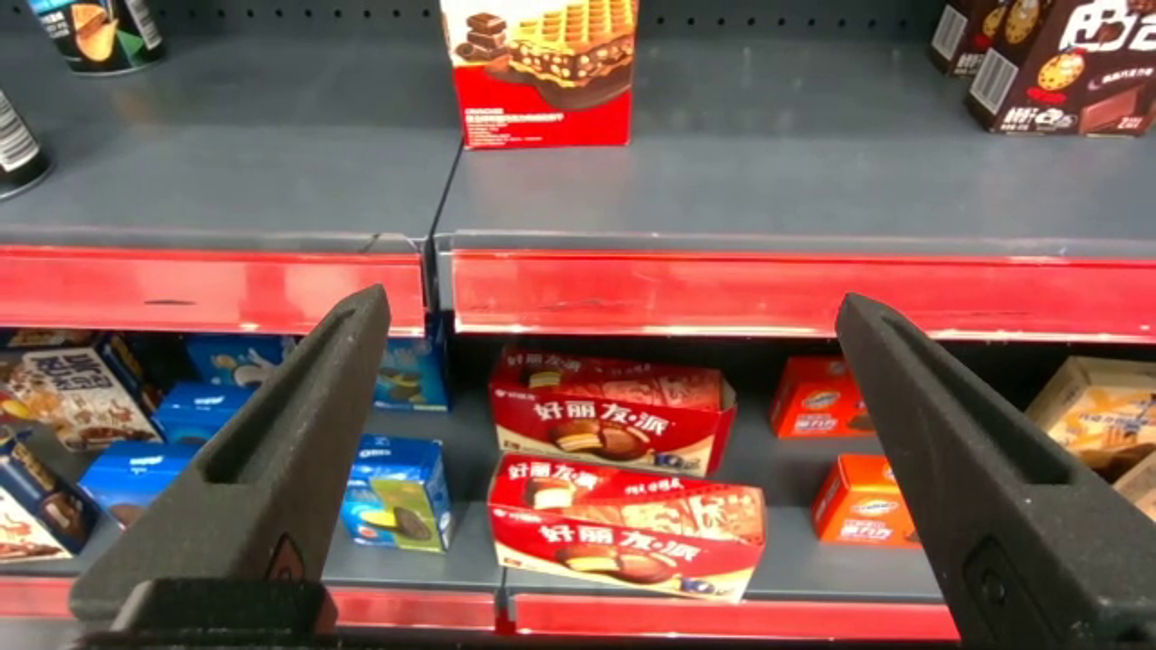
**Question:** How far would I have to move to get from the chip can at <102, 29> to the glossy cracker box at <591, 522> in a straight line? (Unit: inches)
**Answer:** 20.4 inches

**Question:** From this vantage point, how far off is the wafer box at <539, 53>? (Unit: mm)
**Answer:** 304 millimetres

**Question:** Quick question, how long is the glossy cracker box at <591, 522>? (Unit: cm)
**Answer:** 23.1 centimetres

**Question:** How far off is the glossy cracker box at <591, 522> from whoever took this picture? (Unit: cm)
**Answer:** 49.5 centimetres

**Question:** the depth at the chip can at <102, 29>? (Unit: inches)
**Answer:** 16.1 inches

